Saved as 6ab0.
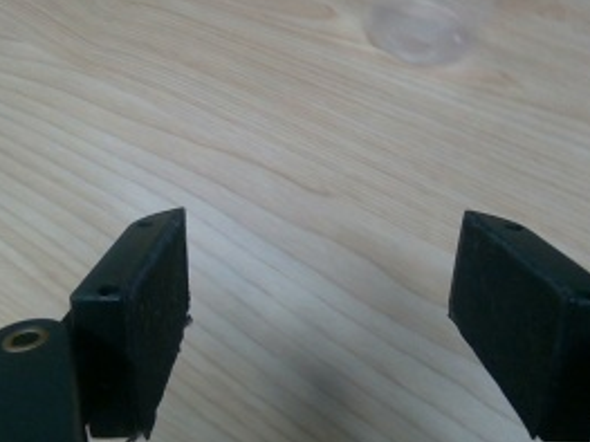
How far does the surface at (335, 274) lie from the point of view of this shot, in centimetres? 15.6 cm
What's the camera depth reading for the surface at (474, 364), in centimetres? 14.3 cm
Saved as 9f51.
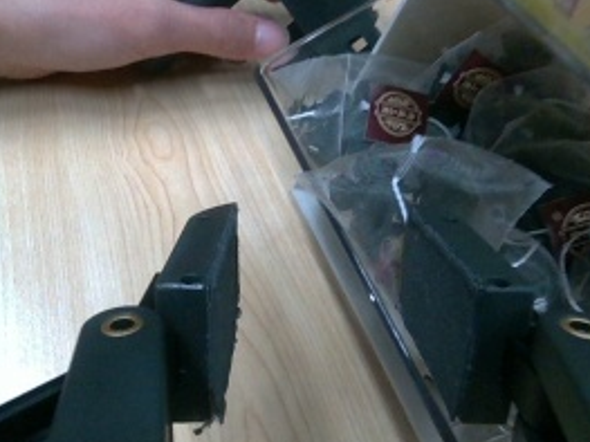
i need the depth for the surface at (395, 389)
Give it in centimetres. 18.1 cm
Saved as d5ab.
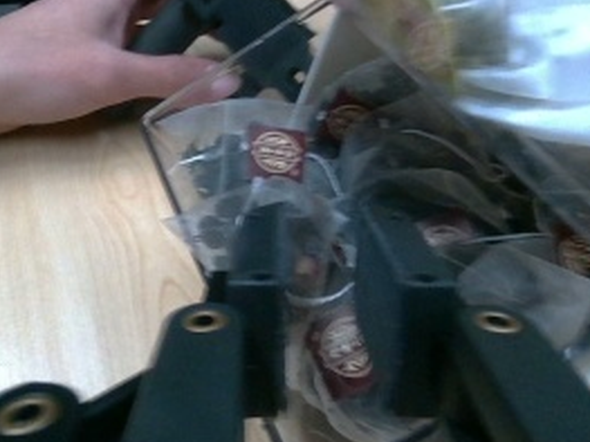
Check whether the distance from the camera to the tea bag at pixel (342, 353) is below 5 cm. No
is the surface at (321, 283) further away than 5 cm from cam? Yes
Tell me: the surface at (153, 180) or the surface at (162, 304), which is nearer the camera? The surface at (162, 304)
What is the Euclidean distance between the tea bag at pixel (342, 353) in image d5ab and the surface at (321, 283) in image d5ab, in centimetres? 2.0 cm
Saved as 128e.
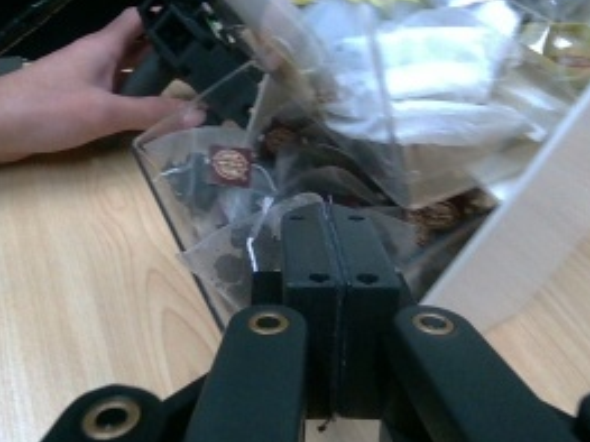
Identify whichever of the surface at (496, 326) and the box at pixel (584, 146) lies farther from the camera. The surface at (496, 326)
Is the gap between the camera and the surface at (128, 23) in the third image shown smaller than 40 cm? Yes
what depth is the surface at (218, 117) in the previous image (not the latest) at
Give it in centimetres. 17.0 cm
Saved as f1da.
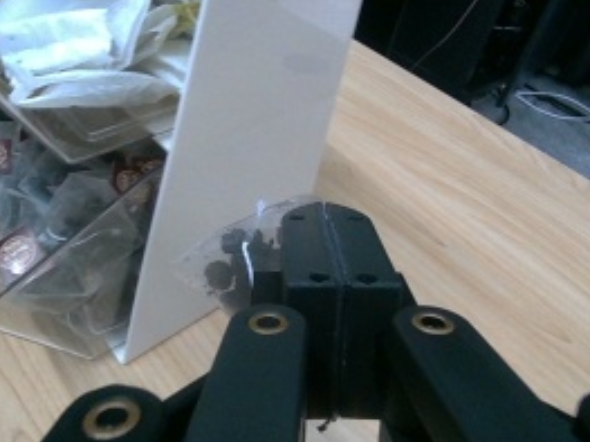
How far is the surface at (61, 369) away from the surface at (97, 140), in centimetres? 13.8 cm
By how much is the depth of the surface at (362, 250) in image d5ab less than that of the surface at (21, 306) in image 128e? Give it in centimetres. 14.4 cm
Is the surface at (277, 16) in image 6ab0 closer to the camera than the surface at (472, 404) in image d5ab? No
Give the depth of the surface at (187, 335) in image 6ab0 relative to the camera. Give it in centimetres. 14.2 cm
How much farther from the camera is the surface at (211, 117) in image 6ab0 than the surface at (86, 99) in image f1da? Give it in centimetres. 3.1 cm
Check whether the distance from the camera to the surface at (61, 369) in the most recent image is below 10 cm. No
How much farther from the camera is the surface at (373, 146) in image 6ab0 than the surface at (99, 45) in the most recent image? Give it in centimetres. 2.7 cm
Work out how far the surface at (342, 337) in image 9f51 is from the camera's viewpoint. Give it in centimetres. 19.2 cm
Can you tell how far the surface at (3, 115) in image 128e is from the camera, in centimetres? 27.1 cm
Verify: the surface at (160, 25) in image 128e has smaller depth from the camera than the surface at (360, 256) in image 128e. No
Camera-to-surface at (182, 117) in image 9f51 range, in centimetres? 24.8 cm
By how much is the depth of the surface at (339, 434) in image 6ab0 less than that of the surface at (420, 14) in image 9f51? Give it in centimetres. 3.3 cm
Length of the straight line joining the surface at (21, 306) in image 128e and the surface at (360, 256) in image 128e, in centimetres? 22.2 cm
